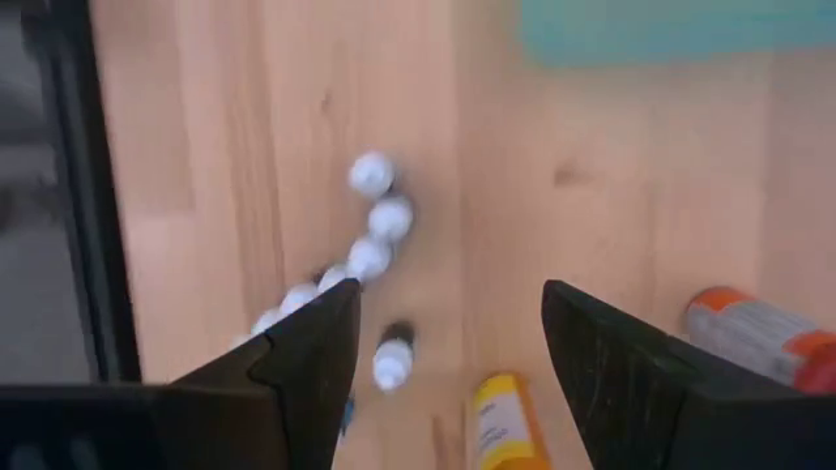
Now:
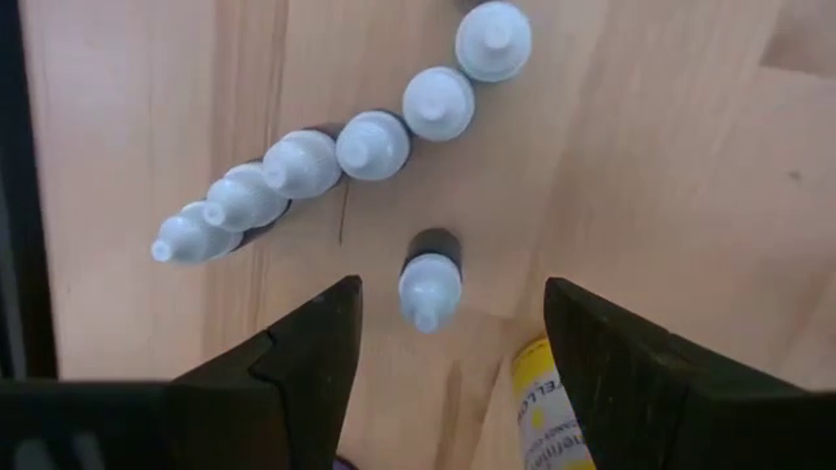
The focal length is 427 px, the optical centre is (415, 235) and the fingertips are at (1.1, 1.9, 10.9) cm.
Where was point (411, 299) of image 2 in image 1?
[380, 373]
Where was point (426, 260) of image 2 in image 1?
[388, 344]
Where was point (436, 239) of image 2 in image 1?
[396, 329]
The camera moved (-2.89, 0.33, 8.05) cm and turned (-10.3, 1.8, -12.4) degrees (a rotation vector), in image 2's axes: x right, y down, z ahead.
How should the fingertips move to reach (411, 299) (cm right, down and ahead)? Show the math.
Match in image 1: (380, 373)
Lens distortion: small
Corrected for the turn = (380, 373) rotated by (10.3, -1.8, 12.4) degrees = (348, 281)
Parallax in x = 348 - 411 = -63 px
Pixels from centre = 348 - 415 = -67 px
Depth = (focal length * move right - pixels from centre * move ahead) / parallax = (427 * (-2.89) - (-67) * 8.05) / (-63) = (-1234.03 - (-539.35)) / (-63) = -694.68 / (-63) = 11.0 cm
Right of the camera = (x - centre x) * depth / focal length = (411 - 415) * 11.0 / 427 = -0.1 cm
Down from the camera = (y - centre y) * depth / focal length = (299 - 235) * 11.0 / 427 = 1.6 cm
Offset = (right, down, depth) - fingertips = (-0.1, 1.6, 11.0) - (1.1, 1.9, 10.9) = (-1.2, -0.3, 0.1) cm
If I closed now, would that point be between the fingertips? yes
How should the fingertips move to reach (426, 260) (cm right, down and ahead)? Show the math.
Match in image 1: (388, 344)
Lens distortion: small
Corrected for the turn = (388, 344) rotated by (10.3, -1.8, 12.4) degrees = (361, 256)
Parallax in x = 361 - 426 = -65 px
Pixels from centre = 361 - 415 = -54 px
Depth = (focal length * move right - pixels from centre * move ahead) / parallax = (427 * (-2.89) - (-54) * 8.05) / (-65) = (-1234.03 - (-434.7)) / (-65) = -799.33 / (-65) = 12.3 cm
Right of the camera = (x - centre x) * depth / focal length = (426 - 415) * 12.3 / 427 = 0.3 cm
Down from the camera = (y - centre y) * depth / focal length = (260 - 235) * 12.3 / 427 = 0.7 cm
Offset = (right, down, depth) - fingertips = (0.3, 0.7, 12.3) - (1.1, 1.9, 10.9) = (-0.8, -1.2, 1.4) cm
If I closed now, would that point be between the fingertips? no
